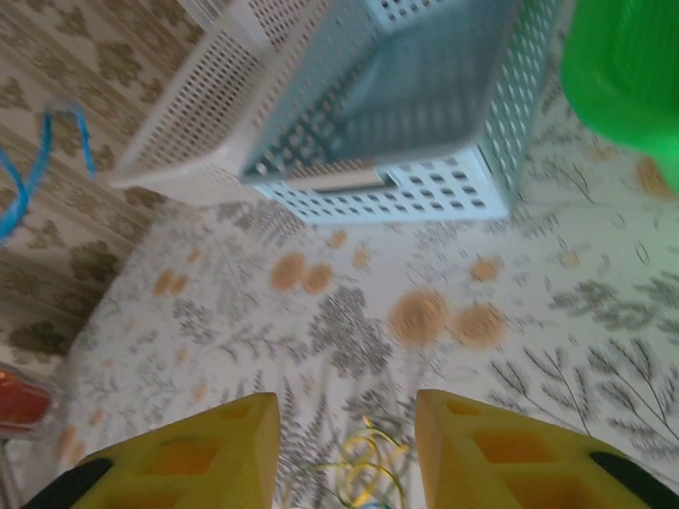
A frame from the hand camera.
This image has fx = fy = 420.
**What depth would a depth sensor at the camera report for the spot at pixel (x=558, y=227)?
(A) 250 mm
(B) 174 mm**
(A)

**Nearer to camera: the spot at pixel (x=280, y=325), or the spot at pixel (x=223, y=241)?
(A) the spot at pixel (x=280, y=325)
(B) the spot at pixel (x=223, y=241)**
(A)

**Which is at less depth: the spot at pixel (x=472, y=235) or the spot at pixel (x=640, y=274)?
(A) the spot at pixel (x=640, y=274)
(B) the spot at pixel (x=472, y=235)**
(A)

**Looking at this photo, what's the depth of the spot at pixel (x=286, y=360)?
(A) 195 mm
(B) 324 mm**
(B)

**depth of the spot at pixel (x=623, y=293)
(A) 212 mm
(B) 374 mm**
(A)

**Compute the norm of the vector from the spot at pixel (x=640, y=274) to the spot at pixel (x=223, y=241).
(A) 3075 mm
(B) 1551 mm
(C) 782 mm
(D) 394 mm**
(D)

